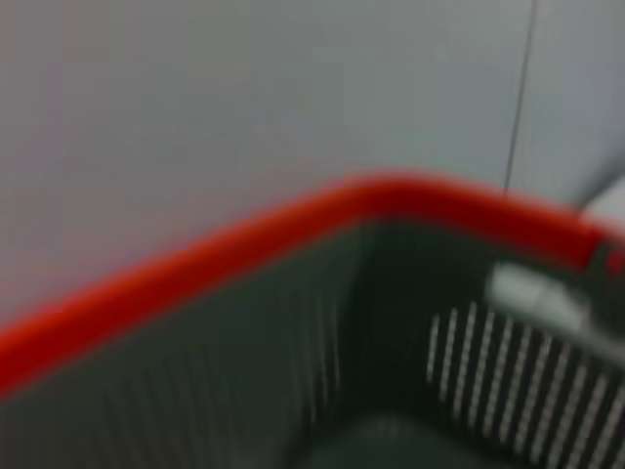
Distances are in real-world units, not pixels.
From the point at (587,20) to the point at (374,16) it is 11.4 inches.
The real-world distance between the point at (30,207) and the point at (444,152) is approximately 10.8 inches.
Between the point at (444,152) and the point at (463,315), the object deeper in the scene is the point at (444,152).
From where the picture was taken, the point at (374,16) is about 12.1 inches away.
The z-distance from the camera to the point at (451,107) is 15.5 inches.
